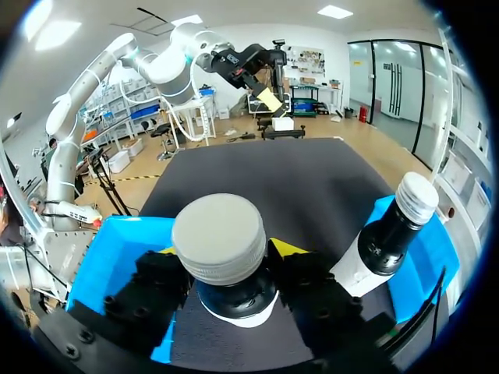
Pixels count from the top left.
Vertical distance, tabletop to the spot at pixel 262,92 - 21.8 cm
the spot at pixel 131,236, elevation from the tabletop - 2.4 cm
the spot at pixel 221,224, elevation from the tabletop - 19.1 cm
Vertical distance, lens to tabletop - 24.7 cm
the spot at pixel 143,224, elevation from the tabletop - 5.9 cm
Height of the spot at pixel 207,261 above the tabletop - 18.8 cm
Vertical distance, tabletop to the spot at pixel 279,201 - 0.0 cm
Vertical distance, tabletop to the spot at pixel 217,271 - 18.3 cm
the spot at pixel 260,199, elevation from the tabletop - 0.0 cm
